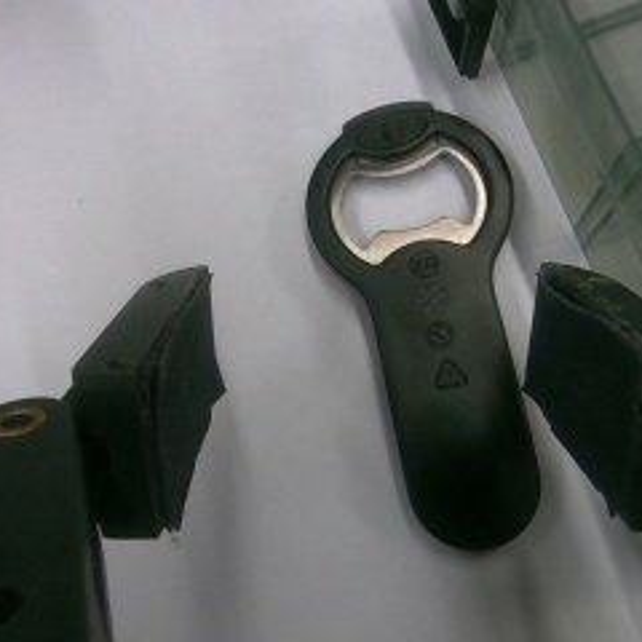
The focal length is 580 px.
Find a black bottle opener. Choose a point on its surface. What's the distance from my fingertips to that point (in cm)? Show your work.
Where the fingertips would meet: pixel (376, 354), depth ≈ 11.2 cm
Black bottle opener: pixel (421, 274), depth ≈ 12.4 cm
Forward = object depth − fingertip depth = 12.4 − 11.2 = 1.2 cm
Right of the fingertips ≈ 1.0 cm
Down from the fingertips ≈ -1.6 cm
Straight-line distance = √(forward² + right² + down²) = √(1.2² + 1.0² + (-1.6)²) = 2.2 cm
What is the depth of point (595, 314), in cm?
8.0
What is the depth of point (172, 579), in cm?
12.7
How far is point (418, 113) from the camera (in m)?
0.135
